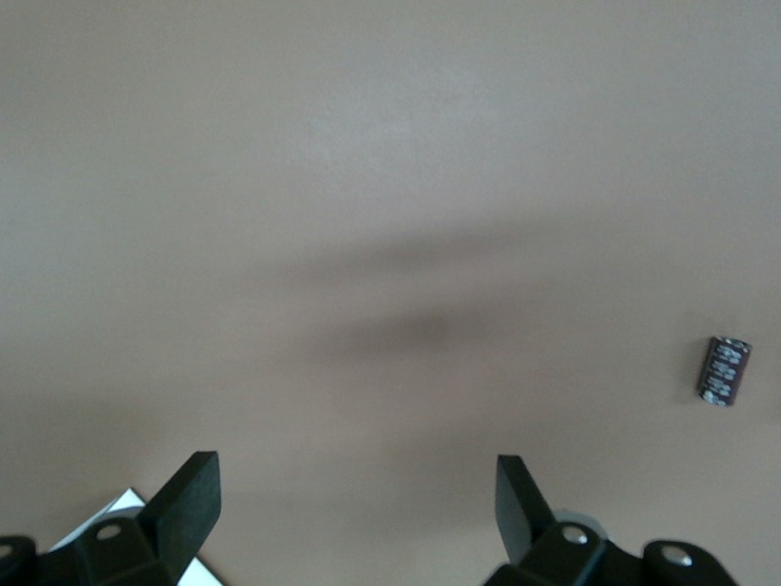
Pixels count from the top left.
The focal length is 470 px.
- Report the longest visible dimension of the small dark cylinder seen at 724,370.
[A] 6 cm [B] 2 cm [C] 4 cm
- [A]
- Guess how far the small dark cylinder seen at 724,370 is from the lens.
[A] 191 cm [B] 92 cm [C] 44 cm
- [C]
